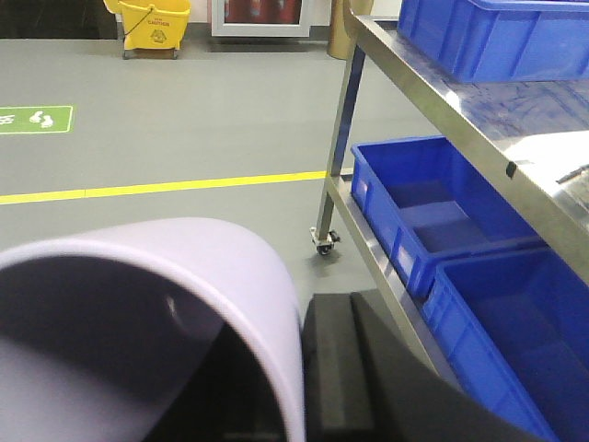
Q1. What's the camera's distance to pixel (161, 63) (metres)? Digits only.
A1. 3.012

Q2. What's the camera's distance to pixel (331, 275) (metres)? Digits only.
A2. 1.682

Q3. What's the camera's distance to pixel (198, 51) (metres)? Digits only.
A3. 3.239

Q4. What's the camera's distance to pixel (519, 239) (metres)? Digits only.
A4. 1.087

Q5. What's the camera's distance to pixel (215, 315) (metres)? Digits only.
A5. 0.153

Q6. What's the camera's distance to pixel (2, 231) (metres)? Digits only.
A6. 1.693

